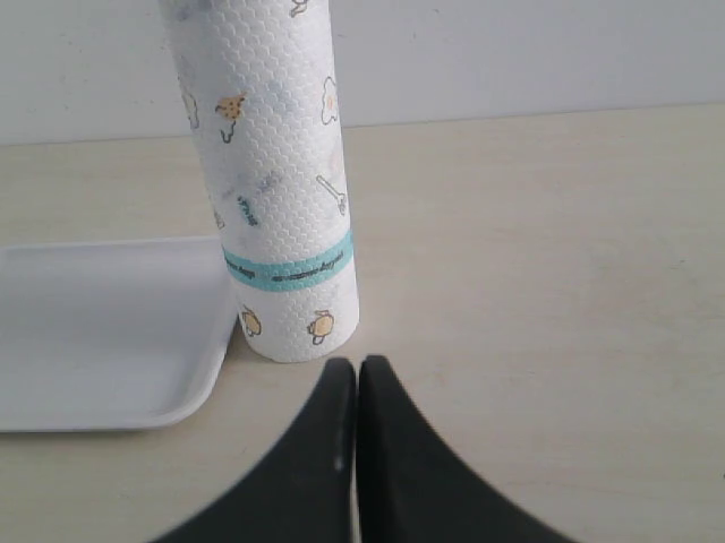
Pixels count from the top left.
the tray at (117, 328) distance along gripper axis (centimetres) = 26
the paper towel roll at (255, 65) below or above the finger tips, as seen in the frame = above
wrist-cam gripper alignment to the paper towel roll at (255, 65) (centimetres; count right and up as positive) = (-5, 6)
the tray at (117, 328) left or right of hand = left
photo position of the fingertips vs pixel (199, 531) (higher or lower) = higher
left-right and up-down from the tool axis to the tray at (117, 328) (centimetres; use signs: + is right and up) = (-17, -12)
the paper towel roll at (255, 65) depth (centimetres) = 26
